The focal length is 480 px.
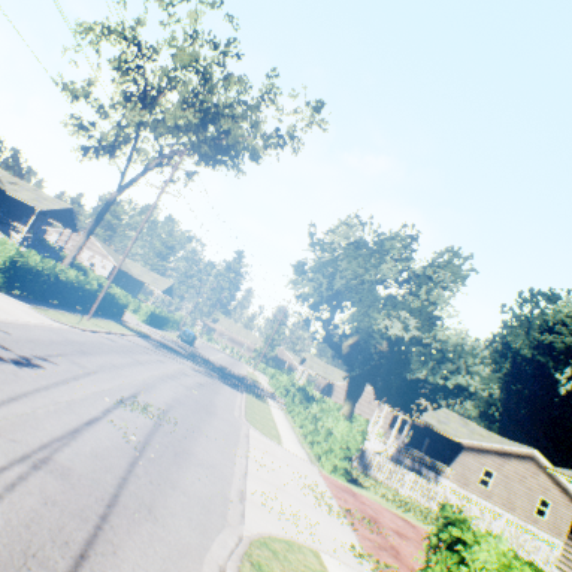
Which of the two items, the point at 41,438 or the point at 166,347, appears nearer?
the point at 41,438

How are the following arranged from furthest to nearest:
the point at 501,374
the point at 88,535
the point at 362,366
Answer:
1. the point at 501,374
2. the point at 362,366
3. the point at 88,535

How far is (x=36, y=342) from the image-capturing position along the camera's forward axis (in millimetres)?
14980

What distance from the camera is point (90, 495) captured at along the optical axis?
23.7 ft

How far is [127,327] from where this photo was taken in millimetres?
36070

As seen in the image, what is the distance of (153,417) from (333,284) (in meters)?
15.4

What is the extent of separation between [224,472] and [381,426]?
65629 mm

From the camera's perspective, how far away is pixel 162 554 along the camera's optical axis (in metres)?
6.78

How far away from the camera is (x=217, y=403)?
2334 centimetres

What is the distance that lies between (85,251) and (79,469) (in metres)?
61.7

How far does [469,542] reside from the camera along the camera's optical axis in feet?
29.6

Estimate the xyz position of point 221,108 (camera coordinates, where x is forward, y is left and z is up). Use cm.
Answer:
(3222, 455, 1241)

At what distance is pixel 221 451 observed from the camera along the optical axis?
1431 centimetres

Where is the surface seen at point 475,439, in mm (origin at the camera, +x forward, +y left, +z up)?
(43410, -15925, -12963)

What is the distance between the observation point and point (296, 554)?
931 centimetres

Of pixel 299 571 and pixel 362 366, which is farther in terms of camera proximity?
pixel 362 366

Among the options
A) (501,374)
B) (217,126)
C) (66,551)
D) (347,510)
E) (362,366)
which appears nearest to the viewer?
(66,551)

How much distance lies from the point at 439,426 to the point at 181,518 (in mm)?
39067

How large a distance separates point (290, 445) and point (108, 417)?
12115 millimetres

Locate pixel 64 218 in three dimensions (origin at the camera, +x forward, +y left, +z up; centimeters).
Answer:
(5437, 2644, 803)

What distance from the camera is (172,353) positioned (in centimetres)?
3642

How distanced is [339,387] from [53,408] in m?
66.8

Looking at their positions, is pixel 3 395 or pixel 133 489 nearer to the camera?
pixel 133 489
